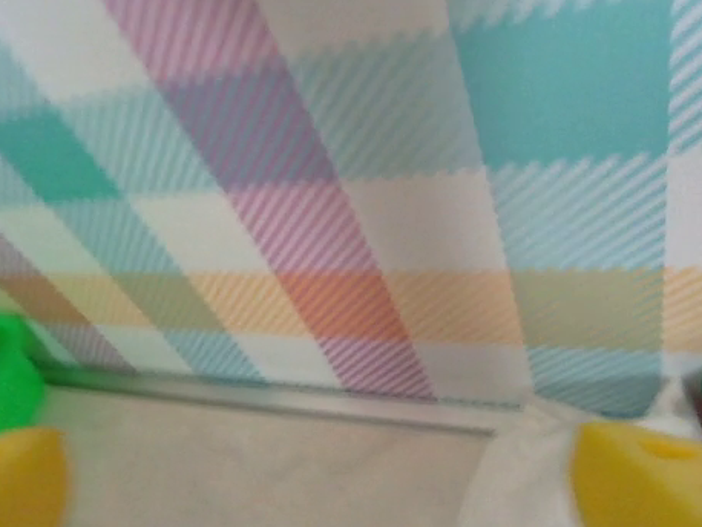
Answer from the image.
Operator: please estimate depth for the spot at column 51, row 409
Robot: About 66.9 cm.
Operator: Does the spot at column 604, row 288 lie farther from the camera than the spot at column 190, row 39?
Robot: yes
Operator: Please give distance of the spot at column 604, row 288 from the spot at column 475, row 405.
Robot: About 19.0 cm apart.
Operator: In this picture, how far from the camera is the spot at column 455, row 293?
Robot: 42.3 cm.
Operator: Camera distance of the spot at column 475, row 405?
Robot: It's 53.2 cm away.
